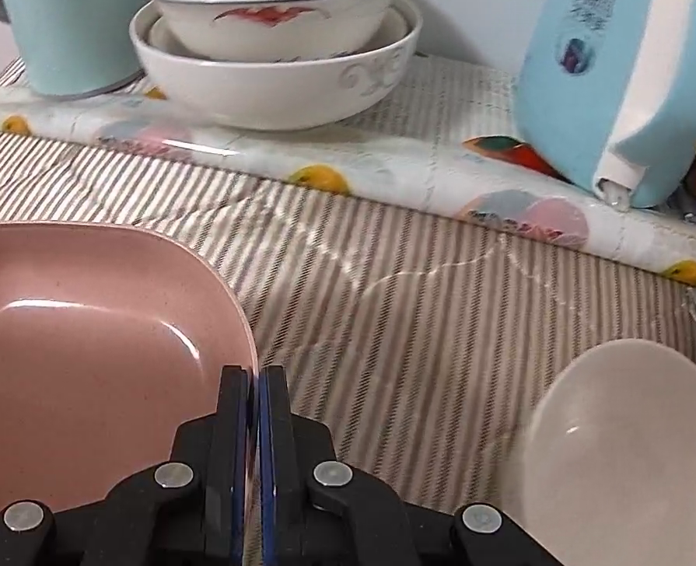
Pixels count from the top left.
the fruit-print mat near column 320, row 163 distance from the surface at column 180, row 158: 9.2 cm
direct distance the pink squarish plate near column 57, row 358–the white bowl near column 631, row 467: 27.2 cm
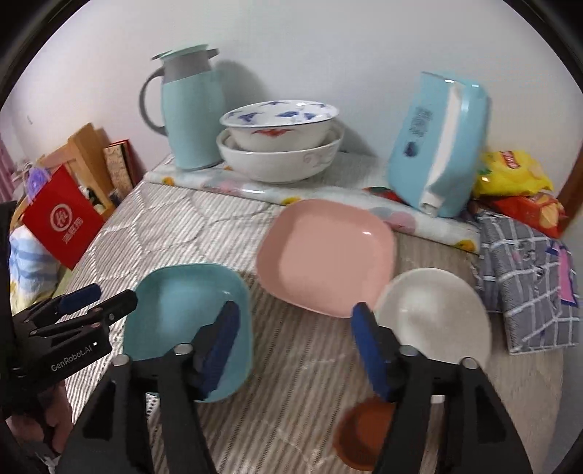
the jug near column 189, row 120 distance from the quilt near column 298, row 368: 39.8 cm
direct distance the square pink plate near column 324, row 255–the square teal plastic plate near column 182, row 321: 17.9 cm
